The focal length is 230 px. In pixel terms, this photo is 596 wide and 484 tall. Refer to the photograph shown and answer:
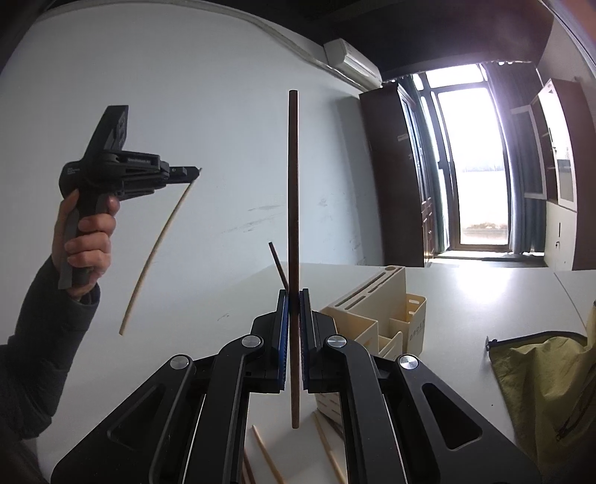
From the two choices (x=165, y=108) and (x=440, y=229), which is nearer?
(x=165, y=108)

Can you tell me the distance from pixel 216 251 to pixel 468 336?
0.963 meters

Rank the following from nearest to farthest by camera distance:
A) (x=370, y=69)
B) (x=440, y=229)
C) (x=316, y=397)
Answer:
(x=316, y=397)
(x=370, y=69)
(x=440, y=229)

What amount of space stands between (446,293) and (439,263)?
2.137 metres

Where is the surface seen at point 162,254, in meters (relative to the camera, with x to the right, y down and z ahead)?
(-0.546, 0.044, 0.804)

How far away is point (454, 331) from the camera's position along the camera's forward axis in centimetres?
36.0

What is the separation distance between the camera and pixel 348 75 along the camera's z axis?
5.516ft

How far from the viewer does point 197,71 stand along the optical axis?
0.805 meters

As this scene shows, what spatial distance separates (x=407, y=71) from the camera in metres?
1.960

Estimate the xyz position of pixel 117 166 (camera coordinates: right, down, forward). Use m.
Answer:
(-0.170, -0.072, 0.156)

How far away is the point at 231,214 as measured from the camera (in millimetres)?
1028

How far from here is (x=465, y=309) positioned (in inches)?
16.38

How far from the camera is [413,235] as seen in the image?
197.7cm

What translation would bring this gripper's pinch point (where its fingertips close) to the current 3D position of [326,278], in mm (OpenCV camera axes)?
(101, 89, 688)

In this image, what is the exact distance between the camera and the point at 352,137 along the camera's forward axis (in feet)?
5.863

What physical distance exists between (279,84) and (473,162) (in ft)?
8.156

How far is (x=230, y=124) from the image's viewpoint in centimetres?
98.0

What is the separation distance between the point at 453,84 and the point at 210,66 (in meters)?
2.871

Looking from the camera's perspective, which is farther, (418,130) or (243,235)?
(418,130)

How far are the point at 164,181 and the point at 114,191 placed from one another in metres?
0.064

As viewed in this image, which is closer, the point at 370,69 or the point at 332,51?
the point at 332,51

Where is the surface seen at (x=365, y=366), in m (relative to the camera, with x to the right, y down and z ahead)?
(0.022, 0.041, 0.066)

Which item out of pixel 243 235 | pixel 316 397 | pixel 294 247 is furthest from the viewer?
pixel 243 235

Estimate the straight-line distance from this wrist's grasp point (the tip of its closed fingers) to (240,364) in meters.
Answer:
0.064

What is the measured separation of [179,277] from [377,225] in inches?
71.27

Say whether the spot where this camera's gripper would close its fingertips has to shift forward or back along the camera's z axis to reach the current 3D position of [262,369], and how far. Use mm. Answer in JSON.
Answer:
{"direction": "back", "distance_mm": 57}

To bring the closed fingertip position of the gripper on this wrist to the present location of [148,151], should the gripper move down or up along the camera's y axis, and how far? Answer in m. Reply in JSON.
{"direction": "up", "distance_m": 0.407}
